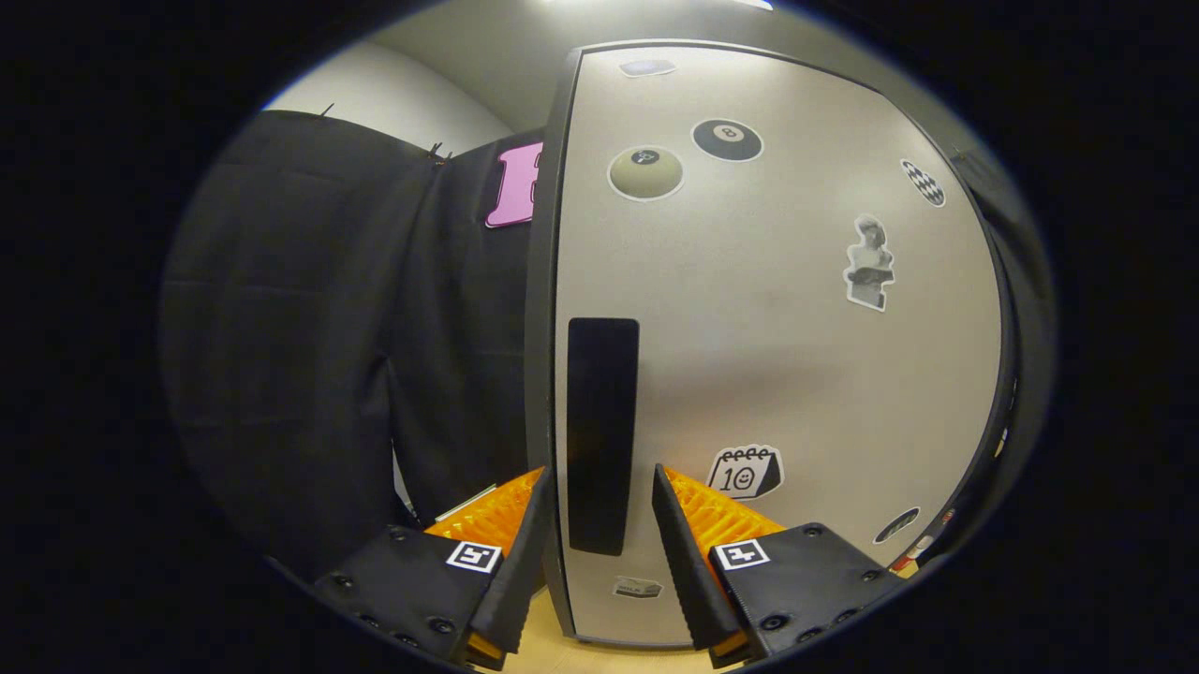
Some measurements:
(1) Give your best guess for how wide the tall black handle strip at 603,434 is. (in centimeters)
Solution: 3.4 centimeters
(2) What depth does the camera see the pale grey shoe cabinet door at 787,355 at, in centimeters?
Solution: 13.2 centimeters
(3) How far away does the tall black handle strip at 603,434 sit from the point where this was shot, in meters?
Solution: 0.146 meters
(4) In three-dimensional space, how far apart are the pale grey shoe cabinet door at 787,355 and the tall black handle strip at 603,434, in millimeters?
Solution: 101 millimeters
